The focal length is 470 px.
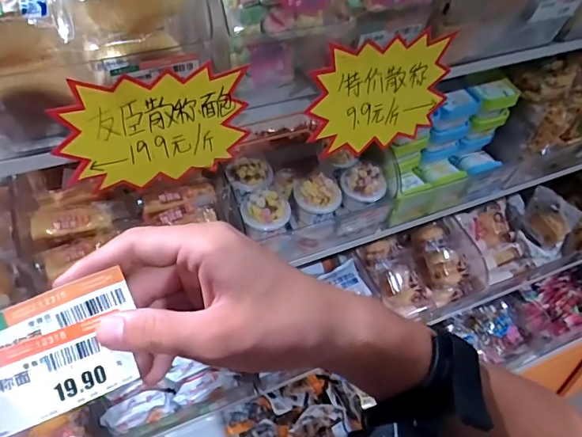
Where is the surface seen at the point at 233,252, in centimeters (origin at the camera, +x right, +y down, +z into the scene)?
(-2.7, 1.6, 22.4)

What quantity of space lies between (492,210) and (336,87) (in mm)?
718

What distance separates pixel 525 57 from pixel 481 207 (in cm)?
43.5

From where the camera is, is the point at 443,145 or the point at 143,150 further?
the point at 443,145

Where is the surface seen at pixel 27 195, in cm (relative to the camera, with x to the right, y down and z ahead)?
(-34.1, -2.9, 60.6)

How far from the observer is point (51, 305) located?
0.729ft

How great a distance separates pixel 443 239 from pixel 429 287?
0.349 ft

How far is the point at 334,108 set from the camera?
0.536 meters

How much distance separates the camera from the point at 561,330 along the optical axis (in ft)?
4.182

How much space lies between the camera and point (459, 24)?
1.809 feet

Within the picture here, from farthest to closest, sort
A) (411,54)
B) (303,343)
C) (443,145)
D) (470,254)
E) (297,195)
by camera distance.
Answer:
(470,254) > (443,145) > (297,195) > (411,54) > (303,343)

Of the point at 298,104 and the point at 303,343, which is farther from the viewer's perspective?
the point at 298,104

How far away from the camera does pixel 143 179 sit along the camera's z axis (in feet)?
1.665

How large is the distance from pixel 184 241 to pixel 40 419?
0.103 meters

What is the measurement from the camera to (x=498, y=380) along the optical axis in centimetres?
28.0

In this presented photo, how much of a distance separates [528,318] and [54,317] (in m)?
1.282

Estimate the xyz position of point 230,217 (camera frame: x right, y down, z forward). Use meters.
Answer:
(-0.078, -0.002, 0.603)

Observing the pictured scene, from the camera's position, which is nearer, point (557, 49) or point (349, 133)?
point (349, 133)

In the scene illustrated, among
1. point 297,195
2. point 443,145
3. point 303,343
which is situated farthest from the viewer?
point 443,145

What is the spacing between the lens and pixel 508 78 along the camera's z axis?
2.500ft

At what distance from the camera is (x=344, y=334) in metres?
0.228

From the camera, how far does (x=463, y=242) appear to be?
1.003m

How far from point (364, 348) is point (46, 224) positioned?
474 mm
